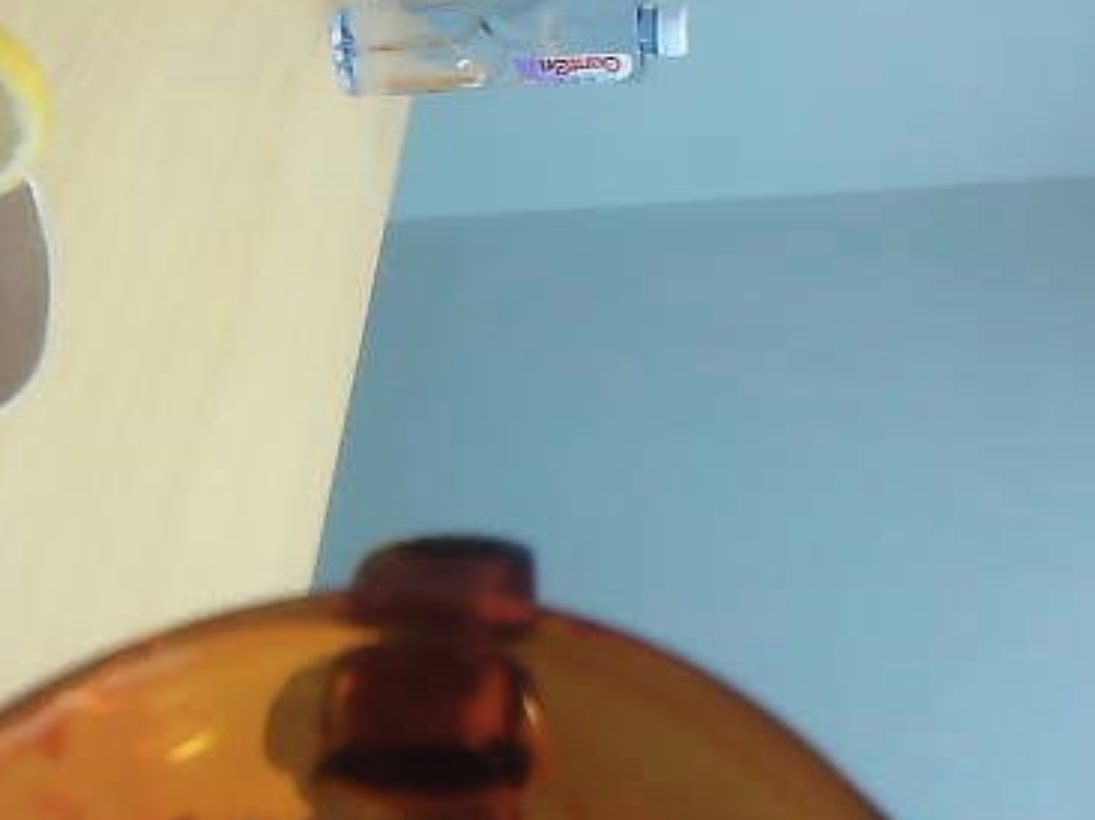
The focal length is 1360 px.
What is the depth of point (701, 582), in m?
2.141
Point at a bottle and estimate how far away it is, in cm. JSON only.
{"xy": [551, 37], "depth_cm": 90.3}
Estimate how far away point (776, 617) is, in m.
2.088
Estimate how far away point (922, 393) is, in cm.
235.8
